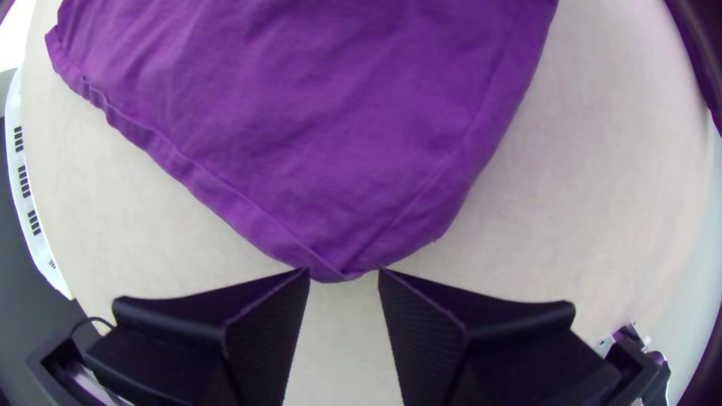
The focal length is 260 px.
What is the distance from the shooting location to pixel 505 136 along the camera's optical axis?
11.1 centimetres

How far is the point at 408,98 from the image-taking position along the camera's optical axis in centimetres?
9.7

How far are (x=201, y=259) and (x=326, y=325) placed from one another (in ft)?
0.341

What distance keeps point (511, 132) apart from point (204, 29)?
0.166 m

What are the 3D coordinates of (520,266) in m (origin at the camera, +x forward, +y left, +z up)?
(0.139, -0.118, -0.039)

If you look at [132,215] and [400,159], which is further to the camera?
[132,215]

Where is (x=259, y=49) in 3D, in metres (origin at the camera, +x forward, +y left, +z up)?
(0.097, 0.037, 0.071)

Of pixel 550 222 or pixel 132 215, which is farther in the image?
pixel 132 215

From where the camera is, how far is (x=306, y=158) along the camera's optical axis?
0.108m

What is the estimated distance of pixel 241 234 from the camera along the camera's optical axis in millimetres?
119

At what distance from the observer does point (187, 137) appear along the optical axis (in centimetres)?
11.0

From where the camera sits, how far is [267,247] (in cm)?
11.7

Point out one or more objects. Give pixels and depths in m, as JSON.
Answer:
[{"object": "shirt", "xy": [317, 134], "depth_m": 0.105}]

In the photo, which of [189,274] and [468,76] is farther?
[189,274]

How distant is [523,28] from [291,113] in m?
0.121

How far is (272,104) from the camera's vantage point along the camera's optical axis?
10.2 cm

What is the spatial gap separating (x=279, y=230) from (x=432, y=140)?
7.7cm

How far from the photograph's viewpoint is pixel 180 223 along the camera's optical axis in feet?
0.513
